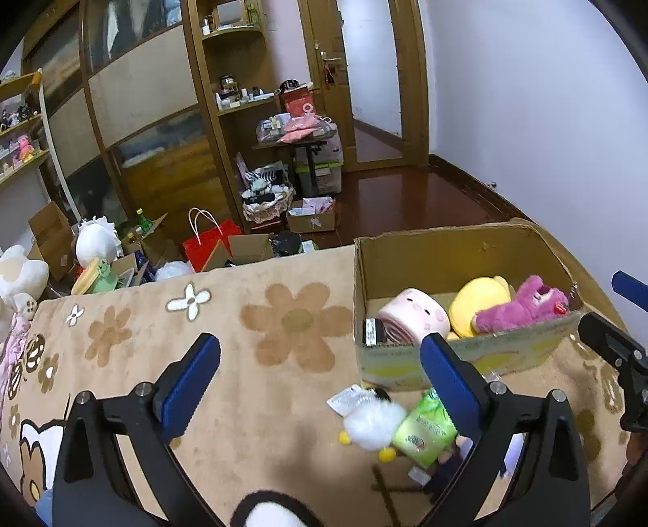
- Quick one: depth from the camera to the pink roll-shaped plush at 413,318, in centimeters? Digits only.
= 24.8
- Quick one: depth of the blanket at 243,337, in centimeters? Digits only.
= 33.1
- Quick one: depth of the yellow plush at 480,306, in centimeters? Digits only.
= 24.7
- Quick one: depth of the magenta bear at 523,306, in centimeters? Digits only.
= 19.7
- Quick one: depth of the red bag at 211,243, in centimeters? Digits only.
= 84.9
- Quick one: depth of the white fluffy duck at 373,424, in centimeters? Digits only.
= 18.5
